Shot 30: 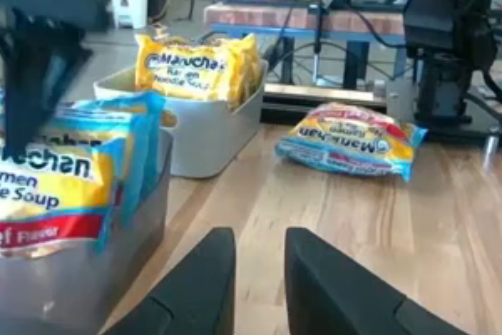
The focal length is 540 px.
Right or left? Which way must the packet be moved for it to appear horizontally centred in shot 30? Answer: left
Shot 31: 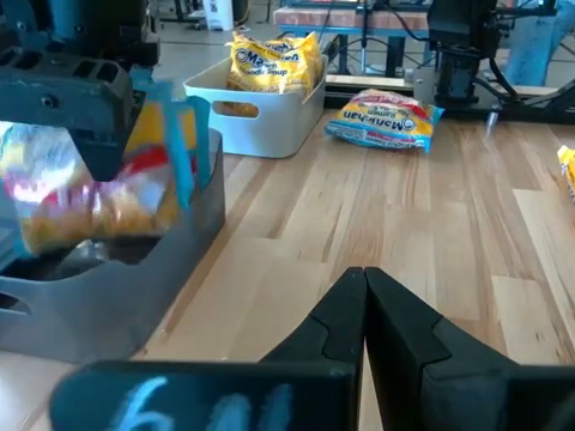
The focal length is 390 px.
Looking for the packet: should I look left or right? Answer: right
